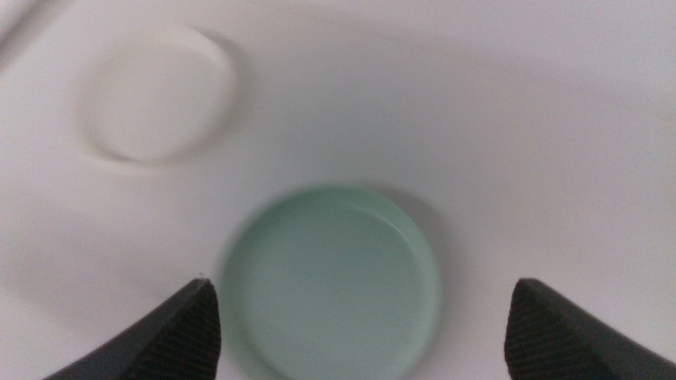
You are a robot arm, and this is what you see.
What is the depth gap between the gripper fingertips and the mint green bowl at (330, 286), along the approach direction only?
239 mm.

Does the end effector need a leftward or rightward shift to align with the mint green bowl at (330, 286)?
Left.

